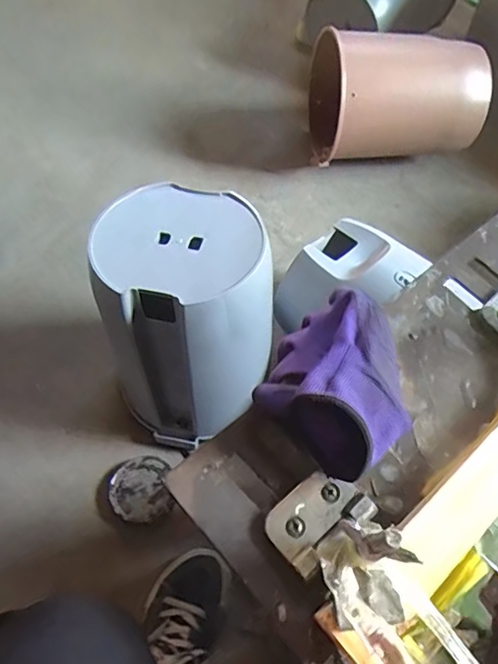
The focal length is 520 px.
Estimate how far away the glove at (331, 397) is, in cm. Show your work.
Edge pixels: (272, 419), (381, 309)
Actual span ≈ 10.3 cm
Span in the image = √((381 - 272)² + (419 - 309)²) = 155 px
Distance from the camera = focal length · actual span / span in the image = 520 · 10.3 / 155 = 34.6 cm
